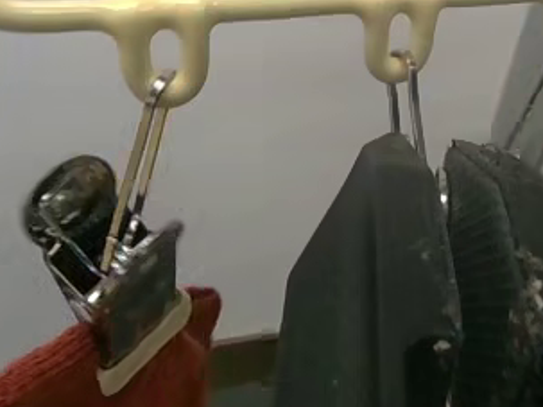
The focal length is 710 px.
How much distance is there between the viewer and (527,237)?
7.2 cm

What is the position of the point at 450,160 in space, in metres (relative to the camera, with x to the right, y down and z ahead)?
(0.025, -0.006, 0.096)

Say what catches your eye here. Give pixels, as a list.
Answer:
- hanger (395,6)

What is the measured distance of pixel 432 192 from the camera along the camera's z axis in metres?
0.08

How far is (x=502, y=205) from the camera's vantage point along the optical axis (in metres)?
0.08

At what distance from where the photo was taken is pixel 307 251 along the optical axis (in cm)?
8.0

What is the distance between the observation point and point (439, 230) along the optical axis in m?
0.07

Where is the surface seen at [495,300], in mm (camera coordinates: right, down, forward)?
(22, 10, 70)

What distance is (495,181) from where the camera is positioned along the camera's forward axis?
0.263 ft

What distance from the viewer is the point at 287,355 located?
6.8cm

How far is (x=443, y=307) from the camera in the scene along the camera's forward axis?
2.57 inches
